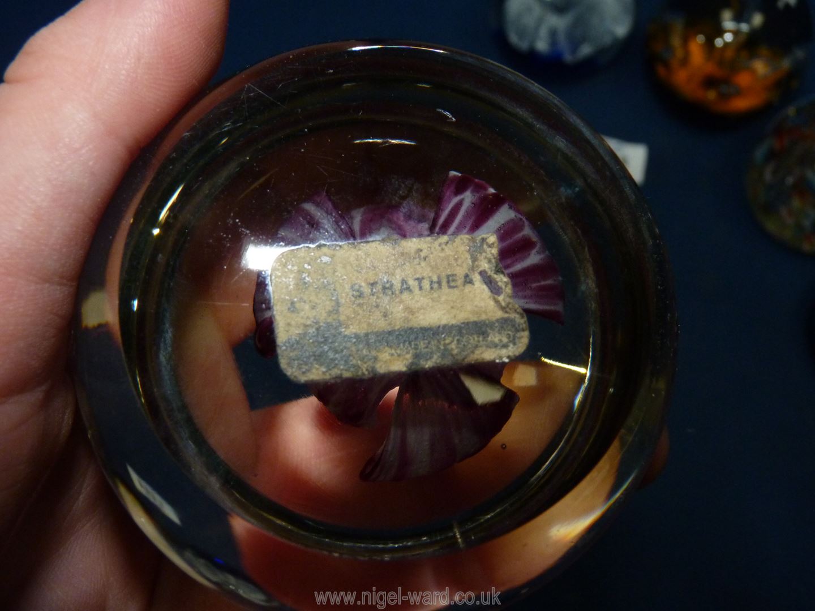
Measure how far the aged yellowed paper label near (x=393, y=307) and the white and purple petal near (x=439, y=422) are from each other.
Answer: Approximately 0.6 inches.
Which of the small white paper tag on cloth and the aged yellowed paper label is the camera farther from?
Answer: My answer is the small white paper tag on cloth.
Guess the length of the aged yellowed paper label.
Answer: Estimated 1.0 inches.
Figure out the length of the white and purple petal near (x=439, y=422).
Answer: Best guess, 0.7 inches.
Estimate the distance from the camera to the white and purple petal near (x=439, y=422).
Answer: Estimated at 5.2 inches.
